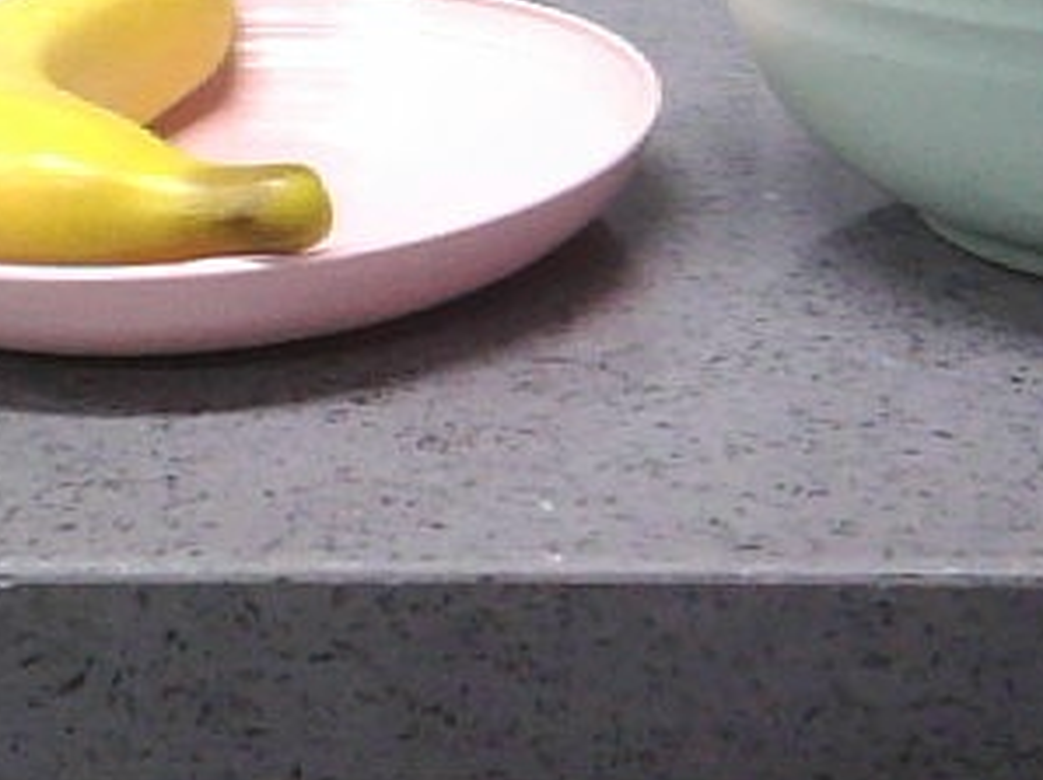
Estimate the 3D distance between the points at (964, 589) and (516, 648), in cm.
6.7
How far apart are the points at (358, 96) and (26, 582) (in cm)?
21.7
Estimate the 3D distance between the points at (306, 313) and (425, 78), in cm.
16.6
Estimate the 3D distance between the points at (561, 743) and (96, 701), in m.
0.071
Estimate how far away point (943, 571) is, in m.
0.252
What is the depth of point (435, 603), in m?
0.254
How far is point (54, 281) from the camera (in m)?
0.279
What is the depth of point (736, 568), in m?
0.253
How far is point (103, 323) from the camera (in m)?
0.283
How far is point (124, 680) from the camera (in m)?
0.259
